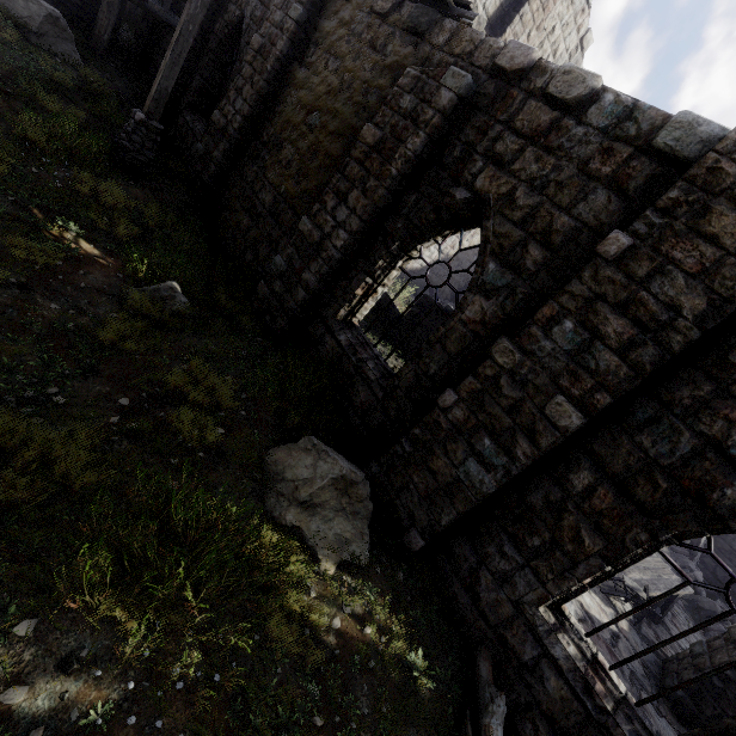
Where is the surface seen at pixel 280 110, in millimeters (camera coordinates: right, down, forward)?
(-2075, -6050, 8931)

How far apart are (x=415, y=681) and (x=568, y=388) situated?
3648 millimetres

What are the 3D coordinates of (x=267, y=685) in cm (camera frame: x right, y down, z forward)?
(-87, 271, 327)

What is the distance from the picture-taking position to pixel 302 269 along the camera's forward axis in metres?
7.39

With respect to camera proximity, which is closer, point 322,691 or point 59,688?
point 59,688

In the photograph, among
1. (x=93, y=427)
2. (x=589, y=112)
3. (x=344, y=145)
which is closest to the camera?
(x=93, y=427)

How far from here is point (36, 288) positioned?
5441 mm

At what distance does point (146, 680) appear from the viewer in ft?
9.22

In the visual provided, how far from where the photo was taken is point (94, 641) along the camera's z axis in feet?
9.20

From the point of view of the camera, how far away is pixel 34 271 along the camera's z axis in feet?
18.4

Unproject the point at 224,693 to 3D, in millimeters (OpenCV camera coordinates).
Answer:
(-1151, 2596, 3046)

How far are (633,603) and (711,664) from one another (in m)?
1.75

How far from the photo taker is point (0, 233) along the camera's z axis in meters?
5.53

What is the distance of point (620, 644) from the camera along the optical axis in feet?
25.6

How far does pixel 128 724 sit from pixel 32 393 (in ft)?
11.1

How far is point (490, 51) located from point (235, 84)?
269 inches

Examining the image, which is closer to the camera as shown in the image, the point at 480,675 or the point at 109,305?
the point at 480,675

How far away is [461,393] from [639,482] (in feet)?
7.04

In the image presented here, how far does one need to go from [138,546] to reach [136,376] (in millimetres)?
2565

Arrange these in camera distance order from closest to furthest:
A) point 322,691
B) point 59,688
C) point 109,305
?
point 59,688
point 322,691
point 109,305

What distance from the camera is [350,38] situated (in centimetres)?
779

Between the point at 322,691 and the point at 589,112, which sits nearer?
the point at 322,691

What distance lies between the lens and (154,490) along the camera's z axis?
361cm
